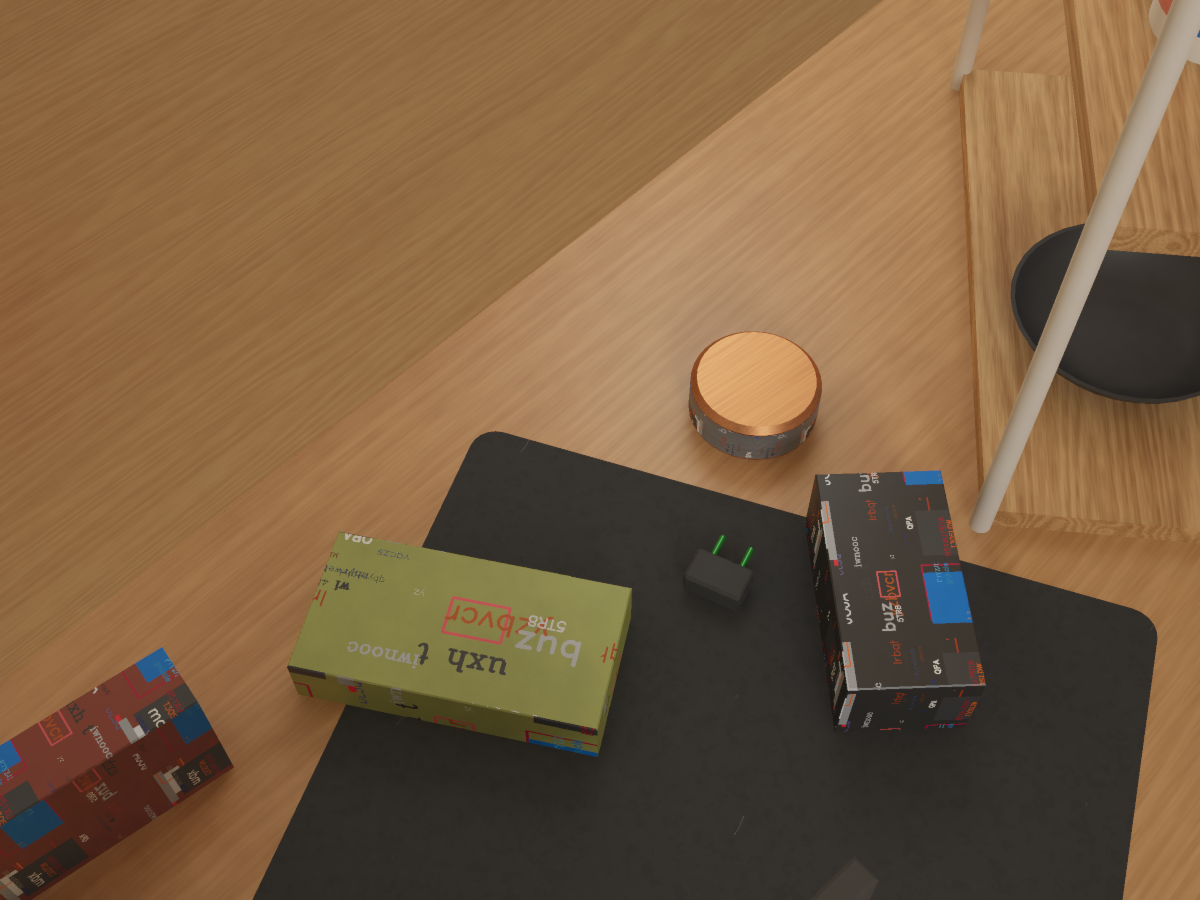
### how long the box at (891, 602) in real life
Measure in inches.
5.9

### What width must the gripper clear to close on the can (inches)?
3.3

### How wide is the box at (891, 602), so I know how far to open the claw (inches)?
3.3

